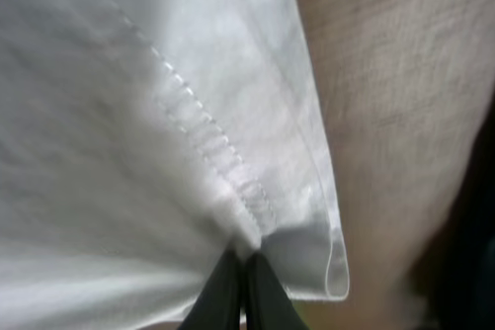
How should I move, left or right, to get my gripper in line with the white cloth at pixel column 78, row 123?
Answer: left
